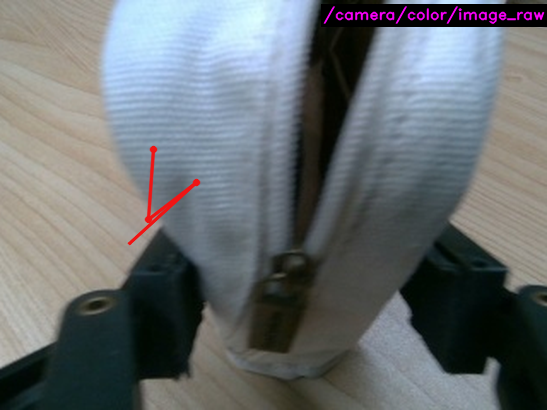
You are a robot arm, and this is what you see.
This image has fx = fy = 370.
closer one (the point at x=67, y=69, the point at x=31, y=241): the point at x=31, y=241
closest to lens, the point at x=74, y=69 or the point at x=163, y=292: the point at x=163, y=292
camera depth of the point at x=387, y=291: 67 mm
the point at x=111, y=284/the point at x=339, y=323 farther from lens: the point at x=111, y=284
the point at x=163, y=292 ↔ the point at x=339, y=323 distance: 35 mm
